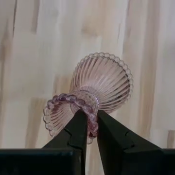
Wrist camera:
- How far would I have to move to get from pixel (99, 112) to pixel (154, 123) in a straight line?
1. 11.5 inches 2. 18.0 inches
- 1.
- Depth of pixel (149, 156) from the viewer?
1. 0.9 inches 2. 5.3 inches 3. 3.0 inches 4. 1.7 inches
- 4.
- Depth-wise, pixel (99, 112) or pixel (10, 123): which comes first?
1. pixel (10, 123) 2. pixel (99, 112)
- 2.
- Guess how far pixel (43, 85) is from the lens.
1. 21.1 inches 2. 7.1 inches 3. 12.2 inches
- 3.
